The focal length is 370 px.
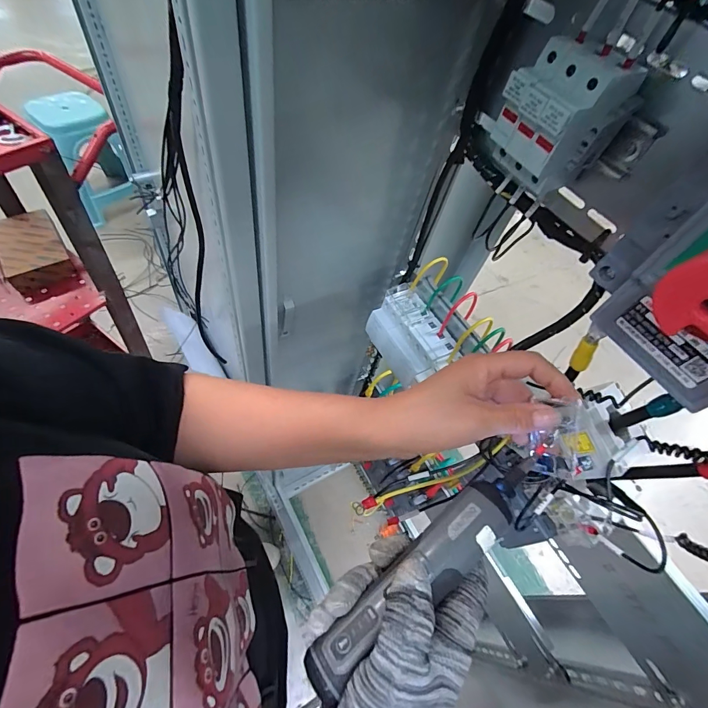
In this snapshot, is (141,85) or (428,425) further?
(141,85)

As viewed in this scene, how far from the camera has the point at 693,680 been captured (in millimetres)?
370

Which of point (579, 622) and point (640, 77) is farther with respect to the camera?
point (579, 622)

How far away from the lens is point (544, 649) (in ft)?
1.870

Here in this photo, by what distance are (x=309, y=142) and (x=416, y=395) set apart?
0.958ft

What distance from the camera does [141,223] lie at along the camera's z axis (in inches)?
68.32

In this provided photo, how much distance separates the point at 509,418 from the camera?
26.9cm

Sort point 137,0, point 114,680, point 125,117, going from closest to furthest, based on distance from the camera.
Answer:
point 114,680 → point 125,117 → point 137,0

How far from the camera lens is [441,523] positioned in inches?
9.67

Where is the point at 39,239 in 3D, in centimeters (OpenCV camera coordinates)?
(-75.0, -27.4, 86.9)

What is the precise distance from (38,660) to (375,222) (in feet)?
1.630

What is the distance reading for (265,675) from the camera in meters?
0.295

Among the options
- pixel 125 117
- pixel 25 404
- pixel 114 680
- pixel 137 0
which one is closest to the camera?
pixel 114 680

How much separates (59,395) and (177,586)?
14.8 cm

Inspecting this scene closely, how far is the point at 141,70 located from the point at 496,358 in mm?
1168

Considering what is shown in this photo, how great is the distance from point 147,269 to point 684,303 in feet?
6.040

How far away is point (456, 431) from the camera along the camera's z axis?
0.873 feet

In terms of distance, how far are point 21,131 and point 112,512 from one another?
30.65 inches

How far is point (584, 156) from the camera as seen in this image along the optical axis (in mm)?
262

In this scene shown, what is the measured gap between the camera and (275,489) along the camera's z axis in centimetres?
110.9

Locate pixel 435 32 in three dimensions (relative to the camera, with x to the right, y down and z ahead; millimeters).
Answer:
(70, -277, 318)

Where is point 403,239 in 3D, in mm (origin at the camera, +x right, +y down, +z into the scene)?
(70, -162, 525)

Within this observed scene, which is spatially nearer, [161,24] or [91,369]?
[91,369]
